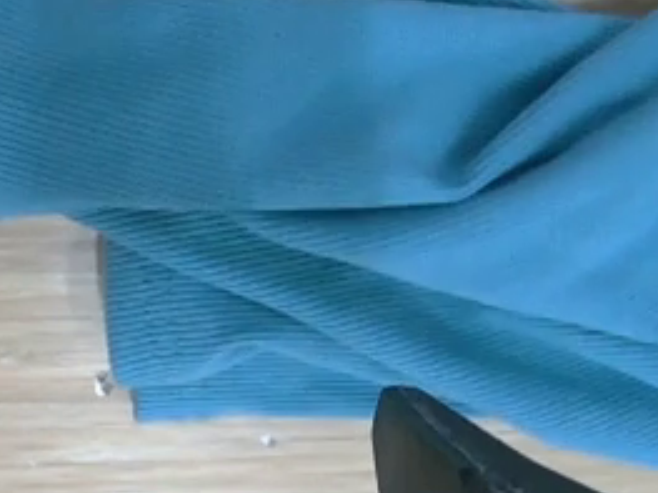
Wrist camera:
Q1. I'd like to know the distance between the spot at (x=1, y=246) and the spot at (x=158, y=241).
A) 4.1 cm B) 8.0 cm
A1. A

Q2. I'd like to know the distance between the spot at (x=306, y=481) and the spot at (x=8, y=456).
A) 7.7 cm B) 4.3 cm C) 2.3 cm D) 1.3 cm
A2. A

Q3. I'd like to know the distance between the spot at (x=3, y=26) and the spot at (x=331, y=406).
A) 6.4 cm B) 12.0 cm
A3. B

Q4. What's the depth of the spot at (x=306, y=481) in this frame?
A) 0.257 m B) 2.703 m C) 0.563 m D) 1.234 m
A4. A

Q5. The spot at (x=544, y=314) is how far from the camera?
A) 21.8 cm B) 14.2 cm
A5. A

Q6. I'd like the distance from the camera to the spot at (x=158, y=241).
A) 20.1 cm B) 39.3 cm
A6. A

